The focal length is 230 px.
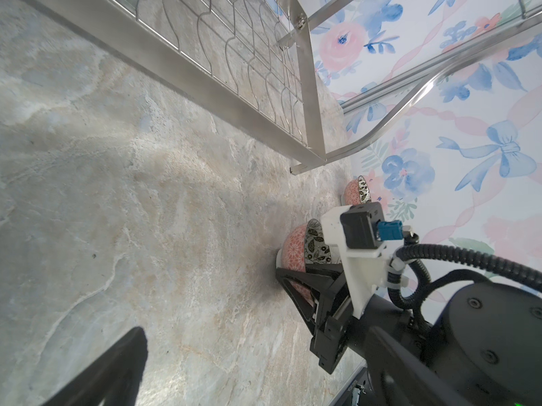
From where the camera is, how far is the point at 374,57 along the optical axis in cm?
69.7

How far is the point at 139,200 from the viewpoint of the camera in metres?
0.192

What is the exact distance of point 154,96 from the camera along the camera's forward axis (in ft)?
0.731

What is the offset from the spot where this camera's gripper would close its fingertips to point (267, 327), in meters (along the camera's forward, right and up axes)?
(0.201, 0.001, -0.099)

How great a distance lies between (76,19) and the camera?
13.7 cm

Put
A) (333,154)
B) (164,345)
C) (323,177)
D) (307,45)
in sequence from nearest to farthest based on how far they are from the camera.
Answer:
(164,345), (333,154), (307,45), (323,177)

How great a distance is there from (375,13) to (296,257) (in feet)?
2.020

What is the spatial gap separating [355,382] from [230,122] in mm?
513

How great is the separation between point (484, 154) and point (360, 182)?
0.327 metres

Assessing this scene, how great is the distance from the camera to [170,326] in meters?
0.192

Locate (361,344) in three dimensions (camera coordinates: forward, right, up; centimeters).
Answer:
(21.3, 8.4, -12.3)

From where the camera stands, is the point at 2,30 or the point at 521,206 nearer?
the point at 2,30

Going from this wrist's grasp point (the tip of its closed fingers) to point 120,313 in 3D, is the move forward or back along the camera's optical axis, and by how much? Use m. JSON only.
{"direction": "forward", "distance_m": 0.071}

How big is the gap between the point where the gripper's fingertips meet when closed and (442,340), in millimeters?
128

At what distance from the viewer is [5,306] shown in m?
0.119

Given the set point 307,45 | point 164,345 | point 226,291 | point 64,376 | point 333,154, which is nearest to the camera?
point 64,376

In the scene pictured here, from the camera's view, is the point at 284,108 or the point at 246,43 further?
the point at 284,108

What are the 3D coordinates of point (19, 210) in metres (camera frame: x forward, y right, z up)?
(0.131, -0.155, -0.004)

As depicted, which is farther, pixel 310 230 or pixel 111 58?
pixel 310 230

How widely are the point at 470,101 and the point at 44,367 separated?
3.136 ft

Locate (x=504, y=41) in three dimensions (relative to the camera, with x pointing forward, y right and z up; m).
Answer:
(0.278, 0.264, 0.171)

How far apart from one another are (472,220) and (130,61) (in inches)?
31.65

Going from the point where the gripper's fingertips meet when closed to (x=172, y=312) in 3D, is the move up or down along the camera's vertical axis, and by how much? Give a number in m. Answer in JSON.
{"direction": "down", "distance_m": 0.038}

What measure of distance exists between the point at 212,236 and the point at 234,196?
0.060 meters

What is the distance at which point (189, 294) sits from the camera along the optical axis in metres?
0.212

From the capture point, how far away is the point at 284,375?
0.301 meters

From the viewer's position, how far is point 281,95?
0.450m
